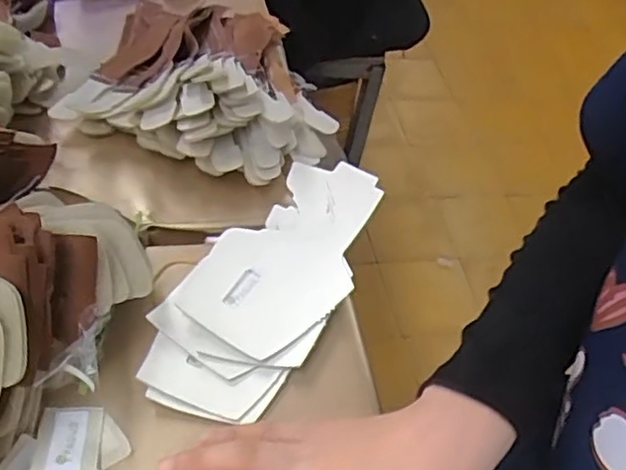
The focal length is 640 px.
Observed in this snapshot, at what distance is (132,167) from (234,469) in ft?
0.909

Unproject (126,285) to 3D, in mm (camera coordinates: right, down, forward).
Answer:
(-113, 30, 374)

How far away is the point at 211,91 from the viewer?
483 mm

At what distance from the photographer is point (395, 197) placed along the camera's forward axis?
162.4 centimetres

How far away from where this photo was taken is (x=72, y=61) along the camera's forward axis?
0.540 meters

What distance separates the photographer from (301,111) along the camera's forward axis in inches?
22.33

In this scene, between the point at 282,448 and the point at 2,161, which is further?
the point at 2,161

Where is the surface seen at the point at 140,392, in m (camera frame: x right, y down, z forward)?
(-0.106, 0.096, 0.377)

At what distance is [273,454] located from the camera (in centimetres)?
32.5

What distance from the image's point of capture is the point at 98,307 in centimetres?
35.6

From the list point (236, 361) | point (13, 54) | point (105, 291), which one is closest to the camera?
point (105, 291)

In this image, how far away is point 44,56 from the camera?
0.520 metres

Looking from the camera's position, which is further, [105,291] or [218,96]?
[218,96]

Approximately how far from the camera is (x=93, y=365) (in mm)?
345

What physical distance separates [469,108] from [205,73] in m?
1.564

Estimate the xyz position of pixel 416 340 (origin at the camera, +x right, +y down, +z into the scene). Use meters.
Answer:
(0.208, 0.215, 1.297)

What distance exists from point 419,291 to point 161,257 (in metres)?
0.993

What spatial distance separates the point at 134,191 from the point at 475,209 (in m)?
1.246

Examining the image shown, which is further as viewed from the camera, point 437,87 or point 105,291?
point 437,87

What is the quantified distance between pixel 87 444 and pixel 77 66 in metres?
0.336

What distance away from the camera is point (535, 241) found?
0.433 meters

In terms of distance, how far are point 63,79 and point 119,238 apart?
224mm

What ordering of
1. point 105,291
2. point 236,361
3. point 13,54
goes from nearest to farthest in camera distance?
point 105,291
point 236,361
point 13,54
